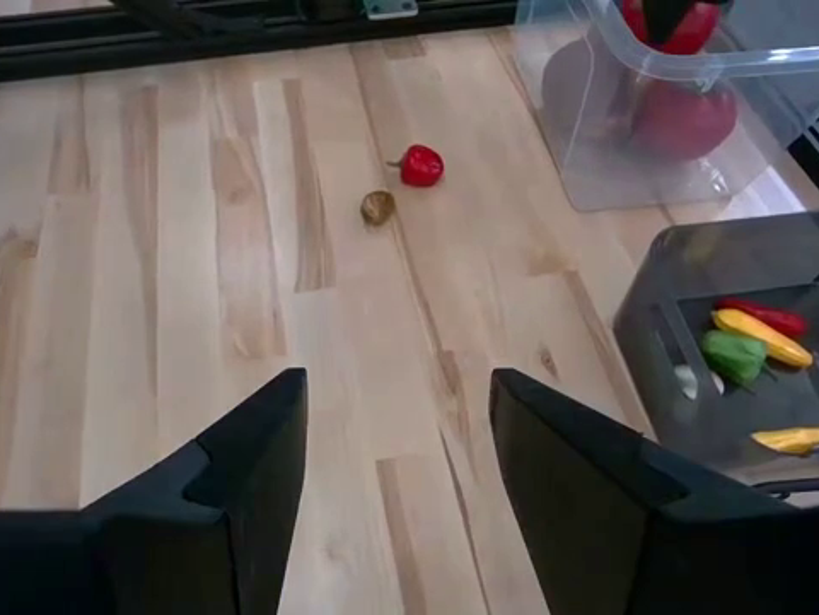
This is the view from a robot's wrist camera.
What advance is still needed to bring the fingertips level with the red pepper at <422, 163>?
354 mm

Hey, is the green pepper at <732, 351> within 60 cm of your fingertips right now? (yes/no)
yes

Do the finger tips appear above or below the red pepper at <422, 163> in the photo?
below

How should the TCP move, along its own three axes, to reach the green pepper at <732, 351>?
right: 225 mm, down: 95 mm and forward: 220 mm

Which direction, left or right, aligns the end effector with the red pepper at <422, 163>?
right

